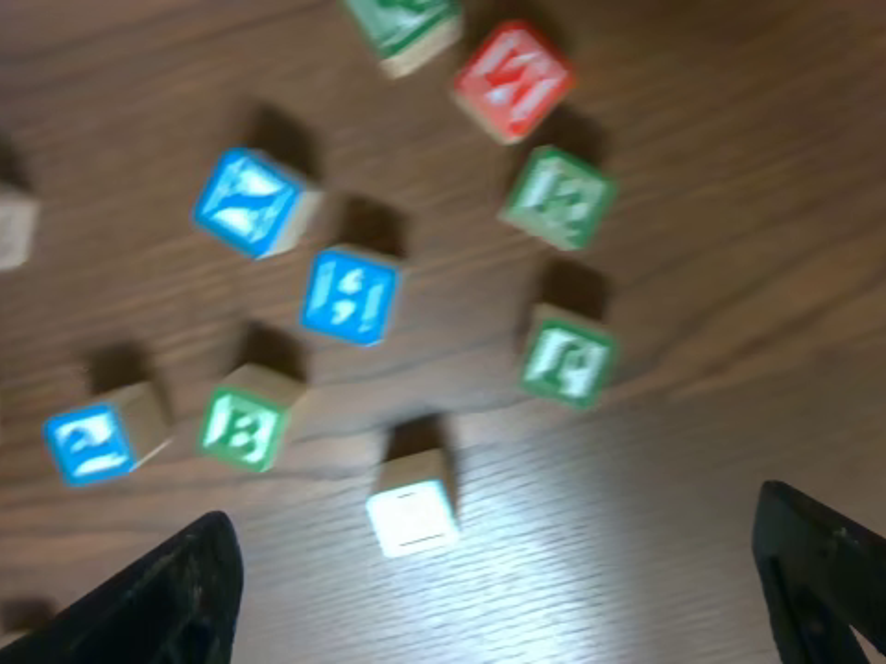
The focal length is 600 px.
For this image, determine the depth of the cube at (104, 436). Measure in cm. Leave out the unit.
23.9
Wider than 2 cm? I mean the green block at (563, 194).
yes
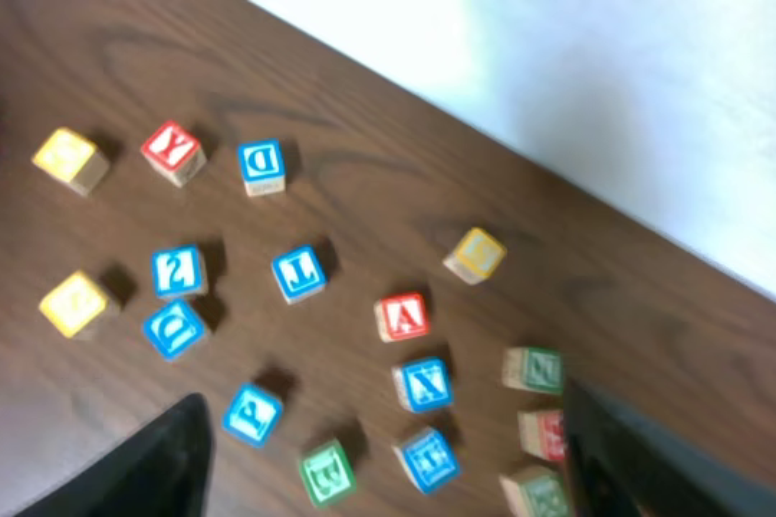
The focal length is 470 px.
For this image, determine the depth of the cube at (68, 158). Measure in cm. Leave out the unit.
32.3
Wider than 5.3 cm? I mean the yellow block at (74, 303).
no
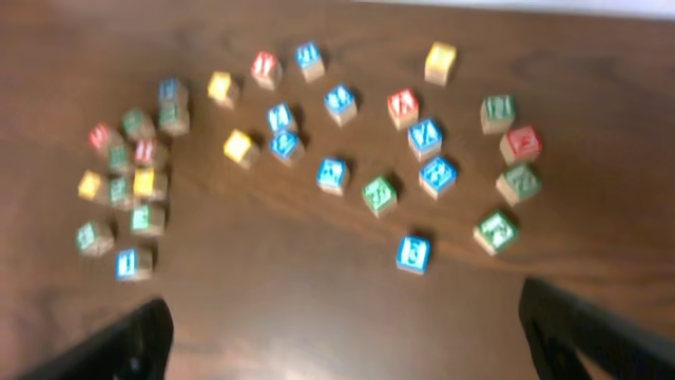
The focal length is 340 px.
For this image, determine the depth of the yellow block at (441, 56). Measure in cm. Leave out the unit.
42.7
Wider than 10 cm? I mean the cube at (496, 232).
no
